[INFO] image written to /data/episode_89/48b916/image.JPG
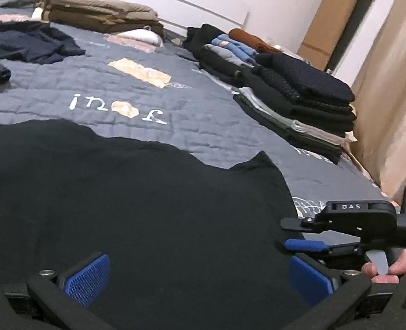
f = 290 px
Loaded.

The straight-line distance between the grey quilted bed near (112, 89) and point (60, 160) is 390 mm.
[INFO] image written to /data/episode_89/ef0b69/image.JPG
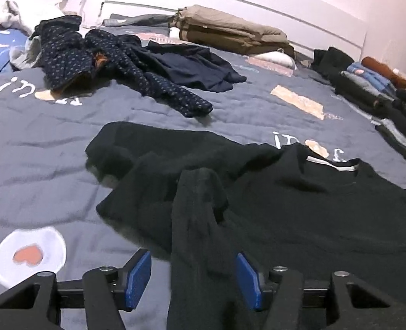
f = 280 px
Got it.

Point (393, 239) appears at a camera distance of 352 mm.
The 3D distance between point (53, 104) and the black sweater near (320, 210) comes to 473 mm.
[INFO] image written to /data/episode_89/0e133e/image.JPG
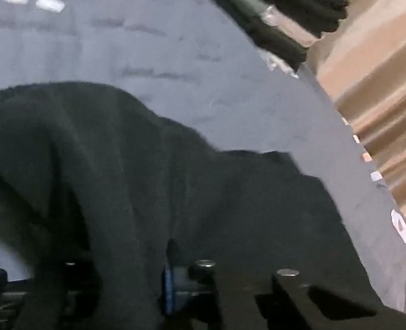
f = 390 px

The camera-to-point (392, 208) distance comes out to 720 mm.
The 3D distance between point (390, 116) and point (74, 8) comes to 1359 mm.
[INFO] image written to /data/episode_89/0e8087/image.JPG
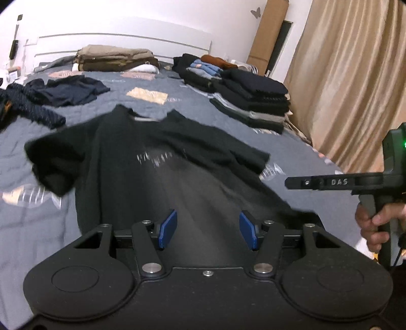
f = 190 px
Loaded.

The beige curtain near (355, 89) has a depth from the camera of 1040 mm.
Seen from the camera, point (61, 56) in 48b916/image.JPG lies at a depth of 718 mm.
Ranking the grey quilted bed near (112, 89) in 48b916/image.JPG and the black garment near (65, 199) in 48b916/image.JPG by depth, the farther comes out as the grey quilted bed.
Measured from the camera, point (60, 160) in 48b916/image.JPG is 296 mm away.
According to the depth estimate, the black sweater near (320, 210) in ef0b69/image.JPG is 371 mm from the camera.
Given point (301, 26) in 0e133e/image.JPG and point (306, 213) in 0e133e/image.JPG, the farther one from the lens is point (301, 26) in 0e133e/image.JPG.
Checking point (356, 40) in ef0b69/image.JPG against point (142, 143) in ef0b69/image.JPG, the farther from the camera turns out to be point (356, 40) in ef0b69/image.JPG.
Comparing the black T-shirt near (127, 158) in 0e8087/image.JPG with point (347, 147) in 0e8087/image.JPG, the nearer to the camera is the black T-shirt near (127, 158) in 0e8087/image.JPG.
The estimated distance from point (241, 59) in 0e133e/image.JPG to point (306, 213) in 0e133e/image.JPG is 303 mm.
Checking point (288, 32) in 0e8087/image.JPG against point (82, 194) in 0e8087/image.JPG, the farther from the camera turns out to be point (288, 32) in 0e8087/image.JPG.
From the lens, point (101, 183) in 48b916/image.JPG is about 310 mm away.
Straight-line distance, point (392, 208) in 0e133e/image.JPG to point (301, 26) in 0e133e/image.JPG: 398 mm.
